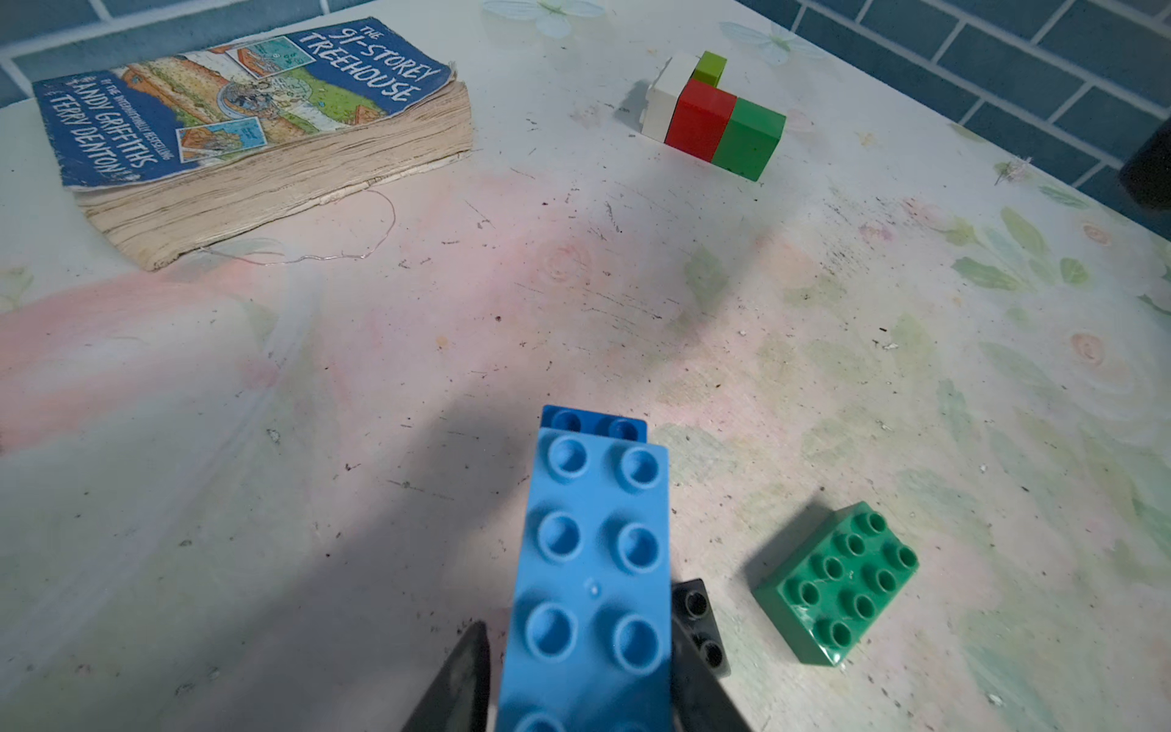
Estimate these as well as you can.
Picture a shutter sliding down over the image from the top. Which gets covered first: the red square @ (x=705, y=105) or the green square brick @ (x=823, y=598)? the red square
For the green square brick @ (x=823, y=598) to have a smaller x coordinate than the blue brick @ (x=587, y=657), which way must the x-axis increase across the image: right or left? left
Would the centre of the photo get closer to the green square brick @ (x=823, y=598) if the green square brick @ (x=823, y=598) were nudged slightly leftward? yes
